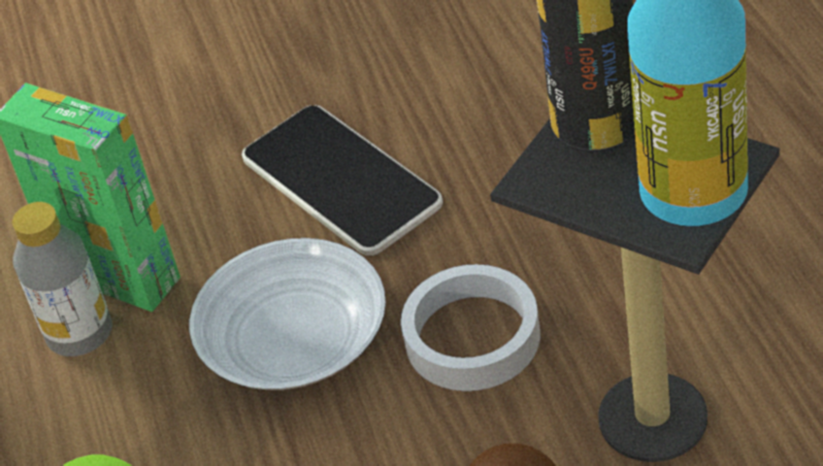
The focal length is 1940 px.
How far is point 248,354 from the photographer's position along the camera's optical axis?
4.468 feet

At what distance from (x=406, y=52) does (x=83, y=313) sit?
1.195 ft

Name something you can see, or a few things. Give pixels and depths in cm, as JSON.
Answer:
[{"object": "phone", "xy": [343, 180], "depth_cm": 146.4}, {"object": "bowl", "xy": [287, 314], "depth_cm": 138.3}]

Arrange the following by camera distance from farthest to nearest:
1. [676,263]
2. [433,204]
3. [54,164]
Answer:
[433,204] > [54,164] > [676,263]

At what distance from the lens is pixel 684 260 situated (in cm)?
106.0

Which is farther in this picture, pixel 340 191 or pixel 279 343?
pixel 340 191

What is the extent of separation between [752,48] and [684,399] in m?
0.358

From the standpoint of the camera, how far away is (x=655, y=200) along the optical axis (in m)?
1.076

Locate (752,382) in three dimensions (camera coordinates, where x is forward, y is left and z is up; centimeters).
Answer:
(129.0, -22.7, -10.0)

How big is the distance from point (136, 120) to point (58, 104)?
0.230 meters

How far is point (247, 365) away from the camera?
4.439 ft

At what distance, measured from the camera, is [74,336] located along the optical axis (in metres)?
1.374

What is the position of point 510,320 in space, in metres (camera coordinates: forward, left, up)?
(1.356, -0.069, -0.061)

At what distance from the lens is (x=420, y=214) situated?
4.686 ft

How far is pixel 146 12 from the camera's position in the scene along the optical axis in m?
1.649

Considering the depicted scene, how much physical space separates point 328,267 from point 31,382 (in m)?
0.226

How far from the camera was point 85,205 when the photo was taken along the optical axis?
1.347 metres

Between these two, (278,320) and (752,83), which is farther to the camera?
(752,83)
